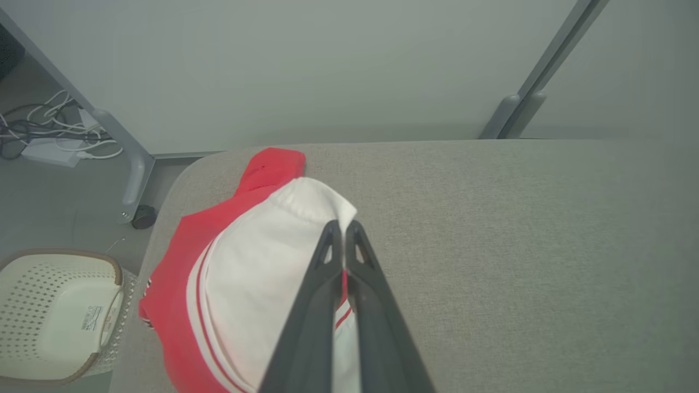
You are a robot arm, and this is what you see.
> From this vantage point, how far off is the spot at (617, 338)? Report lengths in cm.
About 24.8 cm from the camera.
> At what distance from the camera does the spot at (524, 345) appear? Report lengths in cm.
Roughly 24.7 cm from the viewpoint.
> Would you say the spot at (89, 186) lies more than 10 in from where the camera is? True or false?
true
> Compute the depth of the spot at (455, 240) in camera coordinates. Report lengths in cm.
29.9 cm.
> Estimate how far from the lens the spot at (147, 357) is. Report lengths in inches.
10.1 in from the camera.
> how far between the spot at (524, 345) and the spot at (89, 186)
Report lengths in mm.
The distance is about 1154 mm.
